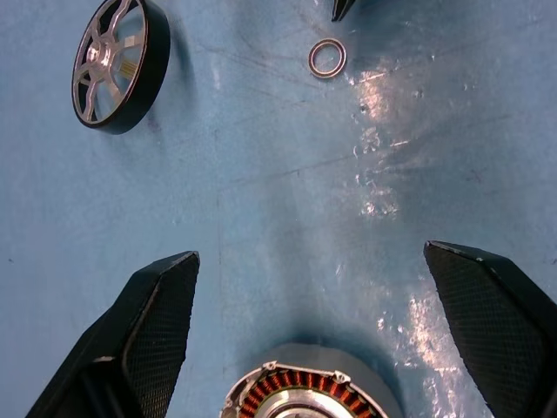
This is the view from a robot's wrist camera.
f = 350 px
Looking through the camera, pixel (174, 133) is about 21.8 cm away.
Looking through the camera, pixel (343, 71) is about 17.0 cm away.
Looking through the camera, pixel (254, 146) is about 19.4 cm away.
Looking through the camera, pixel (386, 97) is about 16.5 cm away.
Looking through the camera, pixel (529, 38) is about 13.9 cm away.
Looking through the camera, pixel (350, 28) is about 16.6 cm away.
